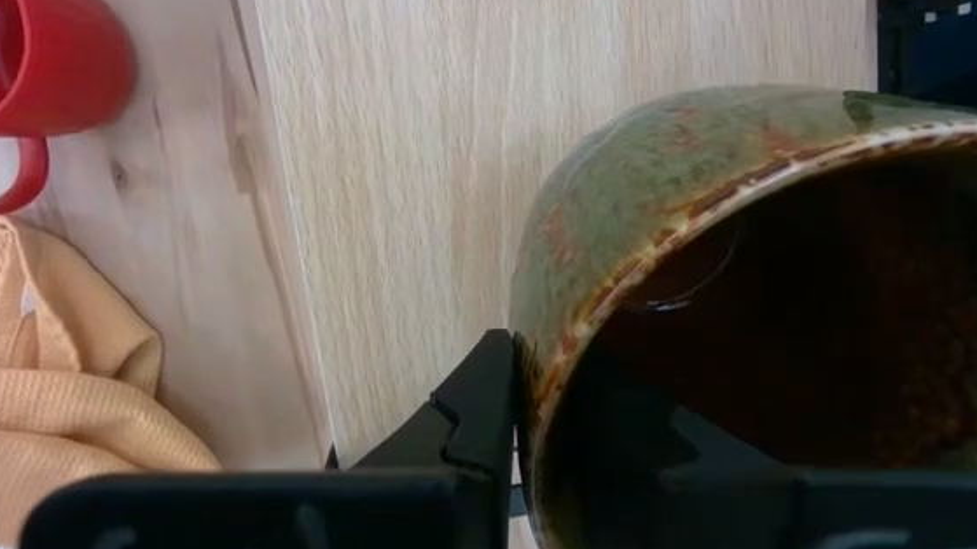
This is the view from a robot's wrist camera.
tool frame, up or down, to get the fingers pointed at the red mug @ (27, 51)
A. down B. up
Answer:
B
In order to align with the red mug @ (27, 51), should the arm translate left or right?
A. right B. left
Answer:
B
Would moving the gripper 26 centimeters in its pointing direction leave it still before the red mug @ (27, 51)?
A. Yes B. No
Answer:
B
